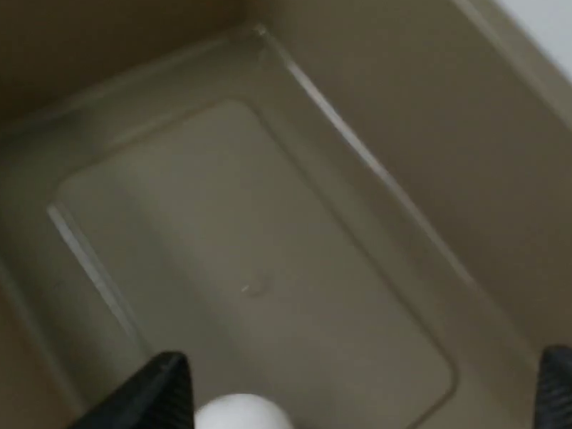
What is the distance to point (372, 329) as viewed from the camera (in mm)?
284

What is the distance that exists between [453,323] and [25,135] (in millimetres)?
212

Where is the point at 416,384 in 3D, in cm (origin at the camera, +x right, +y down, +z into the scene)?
(5.6, 7.4, 27.6)

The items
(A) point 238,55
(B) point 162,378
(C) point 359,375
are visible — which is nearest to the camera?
(B) point 162,378

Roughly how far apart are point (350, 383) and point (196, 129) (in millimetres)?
139

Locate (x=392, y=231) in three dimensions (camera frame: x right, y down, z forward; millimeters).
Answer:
(51, 8, 309)

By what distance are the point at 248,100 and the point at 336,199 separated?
0.069 m

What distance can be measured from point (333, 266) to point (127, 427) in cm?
21.3

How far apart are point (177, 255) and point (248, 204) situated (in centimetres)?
4.1

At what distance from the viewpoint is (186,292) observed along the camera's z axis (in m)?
0.277

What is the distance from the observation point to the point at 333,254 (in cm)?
29.7

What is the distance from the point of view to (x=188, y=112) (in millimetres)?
319

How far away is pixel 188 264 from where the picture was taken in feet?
0.926

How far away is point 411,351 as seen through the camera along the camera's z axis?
0.928 feet

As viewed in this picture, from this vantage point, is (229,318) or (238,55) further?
(238,55)

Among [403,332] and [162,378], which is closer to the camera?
[162,378]

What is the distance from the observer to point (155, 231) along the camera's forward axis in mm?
286

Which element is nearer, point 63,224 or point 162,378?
point 162,378

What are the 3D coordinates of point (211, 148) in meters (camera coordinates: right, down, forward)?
(-0.035, -0.031, 0.311)

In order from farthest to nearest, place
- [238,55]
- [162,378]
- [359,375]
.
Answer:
[238,55]
[359,375]
[162,378]

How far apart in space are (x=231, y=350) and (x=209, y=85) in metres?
0.136

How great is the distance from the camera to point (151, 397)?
9.3cm

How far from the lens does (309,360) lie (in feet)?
0.894
